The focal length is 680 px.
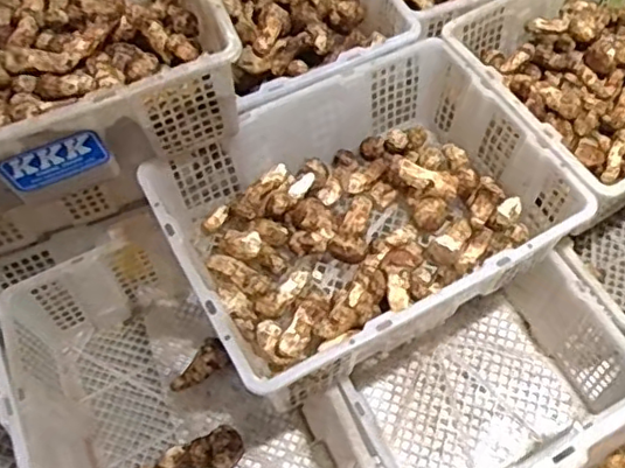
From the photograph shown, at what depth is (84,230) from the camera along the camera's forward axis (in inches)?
42.14

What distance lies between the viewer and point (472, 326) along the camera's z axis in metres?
1.107

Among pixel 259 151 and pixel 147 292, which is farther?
pixel 147 292

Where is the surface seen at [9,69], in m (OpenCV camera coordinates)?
(-0.350, -0.193, 0.799)

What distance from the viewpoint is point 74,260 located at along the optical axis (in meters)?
1.016

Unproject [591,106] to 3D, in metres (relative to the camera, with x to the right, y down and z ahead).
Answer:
(0.414, -0.188, 0.976)

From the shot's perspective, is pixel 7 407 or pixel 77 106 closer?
pixel 77 106

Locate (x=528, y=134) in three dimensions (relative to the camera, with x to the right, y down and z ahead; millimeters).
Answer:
(286, -131, 880)

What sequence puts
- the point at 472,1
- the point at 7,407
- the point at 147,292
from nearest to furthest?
the point at 7,407, the point at 472,1, the point at 147,292

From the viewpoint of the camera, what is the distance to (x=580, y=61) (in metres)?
0.989

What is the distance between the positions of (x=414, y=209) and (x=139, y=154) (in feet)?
1.287

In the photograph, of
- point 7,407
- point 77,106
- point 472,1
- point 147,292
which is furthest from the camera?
point 147,292

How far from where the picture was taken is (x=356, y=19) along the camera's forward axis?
110.9 cm

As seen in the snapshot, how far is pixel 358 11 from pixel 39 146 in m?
0.574

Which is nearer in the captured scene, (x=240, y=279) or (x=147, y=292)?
(x=240, y=279)

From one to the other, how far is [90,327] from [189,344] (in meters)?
0.159

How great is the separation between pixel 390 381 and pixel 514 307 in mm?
233

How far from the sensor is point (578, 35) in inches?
39.35

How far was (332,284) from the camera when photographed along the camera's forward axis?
96.0 cm

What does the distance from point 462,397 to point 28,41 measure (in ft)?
2.562

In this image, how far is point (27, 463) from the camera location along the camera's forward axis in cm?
87.4

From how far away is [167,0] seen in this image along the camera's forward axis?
3.186 ft

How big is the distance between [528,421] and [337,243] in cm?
39.7
